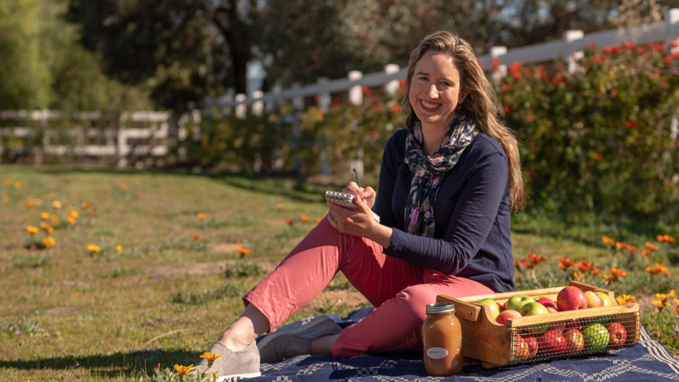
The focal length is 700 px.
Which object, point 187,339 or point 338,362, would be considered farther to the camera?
point 187,339

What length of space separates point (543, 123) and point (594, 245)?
1.65 metres

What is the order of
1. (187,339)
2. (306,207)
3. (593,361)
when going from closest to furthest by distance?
(593,361) < (187,339) < (306,207)

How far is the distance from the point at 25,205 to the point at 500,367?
308 inches

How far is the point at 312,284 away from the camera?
2754mm

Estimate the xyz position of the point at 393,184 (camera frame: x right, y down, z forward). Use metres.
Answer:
(0.26, -0.03, 3.28)

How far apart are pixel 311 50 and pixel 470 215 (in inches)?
517

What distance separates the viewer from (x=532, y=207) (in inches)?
272

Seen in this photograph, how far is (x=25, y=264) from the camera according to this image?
5.13 meters

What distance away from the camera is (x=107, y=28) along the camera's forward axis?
17172mm

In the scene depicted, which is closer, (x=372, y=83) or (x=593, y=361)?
(x=593, y=361)

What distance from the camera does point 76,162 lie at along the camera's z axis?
20000mm

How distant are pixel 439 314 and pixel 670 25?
527 cm

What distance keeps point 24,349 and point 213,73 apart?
55.8 ft

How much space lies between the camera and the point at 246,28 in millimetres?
17500

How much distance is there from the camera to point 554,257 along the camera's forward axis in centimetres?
513

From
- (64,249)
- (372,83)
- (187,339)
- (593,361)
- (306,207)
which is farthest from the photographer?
(372,83)

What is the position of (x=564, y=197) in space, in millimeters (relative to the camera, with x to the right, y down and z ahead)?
(2210, 68, 6824)

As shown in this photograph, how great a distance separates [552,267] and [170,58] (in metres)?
15.1

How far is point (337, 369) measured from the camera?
8.94ft

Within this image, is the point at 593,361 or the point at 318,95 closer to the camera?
the point at 593,361

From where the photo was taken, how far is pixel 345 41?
1450 centimetres

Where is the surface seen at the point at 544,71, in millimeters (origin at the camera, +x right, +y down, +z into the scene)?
(2093, -1225, 7113)
